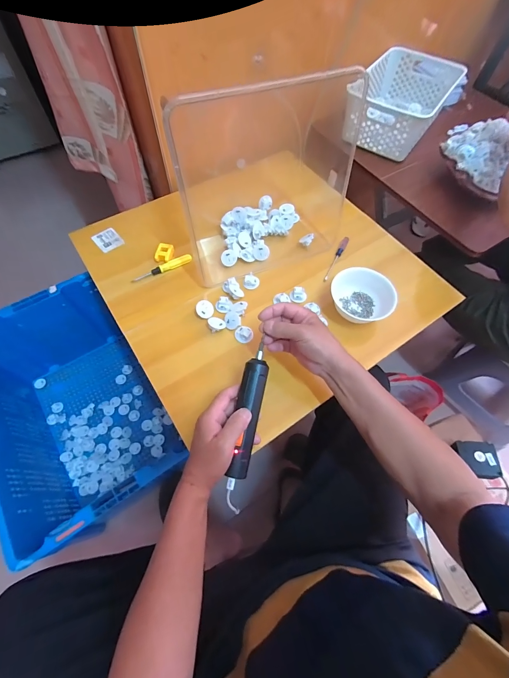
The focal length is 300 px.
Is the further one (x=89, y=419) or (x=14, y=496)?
(x=89, y=419)

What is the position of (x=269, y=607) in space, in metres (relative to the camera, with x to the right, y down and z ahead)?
(0.017, 0.314, 0.352)

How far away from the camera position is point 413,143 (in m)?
0.705

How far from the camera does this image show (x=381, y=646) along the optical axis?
0.815 feet

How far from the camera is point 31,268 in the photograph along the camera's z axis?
5.712 ft

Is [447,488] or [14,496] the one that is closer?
[447,488]

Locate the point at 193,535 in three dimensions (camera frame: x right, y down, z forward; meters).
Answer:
(-0.074, 0.237, 0.363)

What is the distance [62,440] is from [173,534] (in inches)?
29.00

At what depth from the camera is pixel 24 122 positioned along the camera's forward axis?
4.597 ft

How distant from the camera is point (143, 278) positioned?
0.594m

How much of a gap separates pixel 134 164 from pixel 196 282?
393mm

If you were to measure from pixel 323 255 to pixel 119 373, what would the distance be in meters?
0.766

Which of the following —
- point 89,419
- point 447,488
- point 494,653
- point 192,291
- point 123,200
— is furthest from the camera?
point 89,419

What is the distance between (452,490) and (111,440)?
0.873 m

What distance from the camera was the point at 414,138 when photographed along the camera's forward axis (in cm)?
69.8

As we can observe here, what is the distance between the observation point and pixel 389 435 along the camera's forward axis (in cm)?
39.3

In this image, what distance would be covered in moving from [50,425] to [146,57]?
0.961m

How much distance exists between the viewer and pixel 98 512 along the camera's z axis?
57.9cm

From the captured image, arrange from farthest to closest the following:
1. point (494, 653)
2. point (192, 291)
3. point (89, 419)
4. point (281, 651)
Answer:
point (89, 419) > point (192, 291) > point (281, 651) > point (494, 653)

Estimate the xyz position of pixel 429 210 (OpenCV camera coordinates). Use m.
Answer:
(0.492, -0.360, 0.843)

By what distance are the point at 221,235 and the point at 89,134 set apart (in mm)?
425

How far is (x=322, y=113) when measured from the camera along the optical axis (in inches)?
31.25

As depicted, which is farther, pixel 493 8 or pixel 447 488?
pixel 493 8
